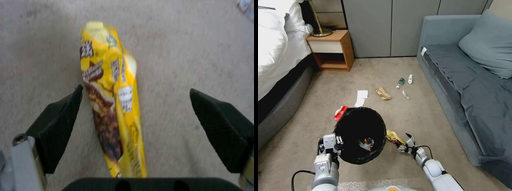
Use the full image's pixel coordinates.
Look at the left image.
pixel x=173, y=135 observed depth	15.9 cm
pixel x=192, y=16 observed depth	29.3 cm
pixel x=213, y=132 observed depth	9.3 cm
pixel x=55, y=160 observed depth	8.3 cm
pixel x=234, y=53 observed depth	24.0 cm
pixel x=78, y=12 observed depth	26.4 cm
